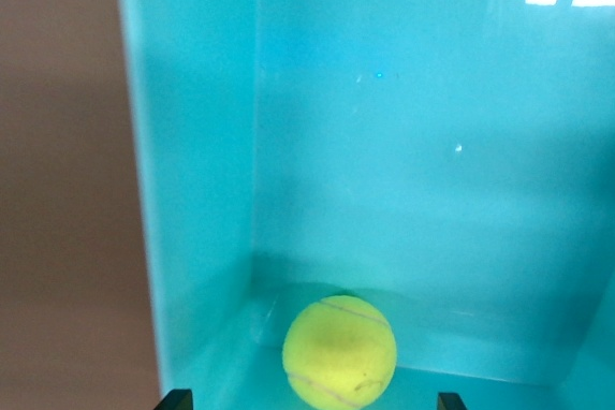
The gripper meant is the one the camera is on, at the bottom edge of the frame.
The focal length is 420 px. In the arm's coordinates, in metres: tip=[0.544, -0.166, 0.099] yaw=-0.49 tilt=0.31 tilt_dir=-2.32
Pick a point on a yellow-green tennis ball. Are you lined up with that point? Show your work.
Yellow-green tennis ball: at (339, 345)
Going straight down, the gripper lands at: (331, 328)
Gap right in the image ~ 0.005 m
Gap up in the image ~ -0.007 m
Image right, in the arm's axes = (cos(yaw), sin(yaw)) = (cos(-0.49), sin(-0.49)) = (0.882, -0.471)
Image up, in the arm's axes = (-sin(yaw), cos(yaw)) = (0.471, 0.882)
Move = gap right * image right + gap up * image up = 0.005 * (0.882, -0.471) + (-0.007) * (0.471, 0.882) = (0.001, -0.009) m
Goal = tip + move = (0.544, -0.166) + (0.001, -0.009) = (0.545, -0.175) m
Length of the move = sqrt(0.001**2 + (-0.009)**2) = 0.009 m
Lined up (within 0.02 m)? 0.009 < 0.02, so yes
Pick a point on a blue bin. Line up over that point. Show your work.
Blue bin: at (464, 160)
Going straight down, the gripper lands at: (331, 328)
Gap right in the image ~ 0.068 m
Gap up in the image ~ 0.075 m
Image right, in the arm's axes = (cos(yaw), sin(yaw)) = (cos(-0.49), sin(-0.49)) = (0.882, -0.471)
Image up, in the arm's axes = (-sin(yaw), cos(yaw)) = (0.471, 0.882)
Move = gap right * image right + gap up * image up = 0.068 * (0.882, -0.471) + 0.075 * (0.471, 0.882) = (0.095, 0.034) m
Goal = tip + move = (0.544, -0.166) + (0.095, 0.034) = (0.639, -0.132) m
Length of the move = sqrt(0.095**2 + 0.034**2) = 0.101 m
Already lined up (within 0.02 m)? 0.101 >= 0.02, so no
